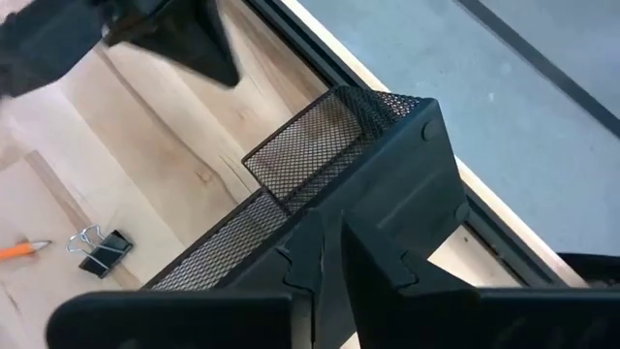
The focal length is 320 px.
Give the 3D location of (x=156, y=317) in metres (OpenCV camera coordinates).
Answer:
(-0.017, 0.016, 0.034)

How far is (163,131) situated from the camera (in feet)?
0.906

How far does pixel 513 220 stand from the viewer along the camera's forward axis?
261 millimetres

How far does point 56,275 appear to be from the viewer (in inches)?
9.58

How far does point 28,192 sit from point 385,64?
1224 mm

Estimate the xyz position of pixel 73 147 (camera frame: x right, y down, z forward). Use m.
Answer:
(-0.203, -0.023, 0.269)

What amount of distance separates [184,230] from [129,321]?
239 millimetres

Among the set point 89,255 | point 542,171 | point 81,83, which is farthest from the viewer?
point 542,171

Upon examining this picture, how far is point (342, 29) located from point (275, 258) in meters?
1.372

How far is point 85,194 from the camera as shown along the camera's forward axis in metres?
0.260

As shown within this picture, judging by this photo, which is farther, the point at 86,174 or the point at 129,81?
the point at 129,81

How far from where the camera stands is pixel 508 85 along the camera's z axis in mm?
1262

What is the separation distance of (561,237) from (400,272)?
1400 millimetres

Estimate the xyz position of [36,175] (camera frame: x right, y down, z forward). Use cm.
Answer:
(-22.8, 0.1, 26.1)

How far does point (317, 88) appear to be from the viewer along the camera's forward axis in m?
0.291

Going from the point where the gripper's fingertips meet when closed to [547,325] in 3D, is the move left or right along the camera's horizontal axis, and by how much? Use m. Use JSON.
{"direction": "right", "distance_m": 0.017}

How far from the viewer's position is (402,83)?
1.245 m

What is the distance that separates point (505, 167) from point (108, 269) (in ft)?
4.268

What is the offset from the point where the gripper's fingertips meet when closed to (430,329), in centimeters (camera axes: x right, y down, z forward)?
(0.8, 0.6, -6.0)

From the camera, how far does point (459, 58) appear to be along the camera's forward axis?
4.200 ft

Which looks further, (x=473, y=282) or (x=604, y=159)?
(x=604, y=159)

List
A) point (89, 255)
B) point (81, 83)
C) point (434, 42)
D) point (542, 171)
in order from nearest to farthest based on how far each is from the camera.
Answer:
point (89, 255), point (81, 83), point (542, 171), point (434, 42)

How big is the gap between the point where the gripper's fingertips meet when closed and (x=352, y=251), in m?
0.019

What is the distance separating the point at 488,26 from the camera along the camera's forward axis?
131.8cm

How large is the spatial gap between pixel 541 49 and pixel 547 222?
71.9cm

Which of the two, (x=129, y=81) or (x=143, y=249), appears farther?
(x=129, y=81)

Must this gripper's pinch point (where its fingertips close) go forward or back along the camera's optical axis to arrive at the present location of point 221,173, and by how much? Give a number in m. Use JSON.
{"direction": "forward", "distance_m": 0.160}
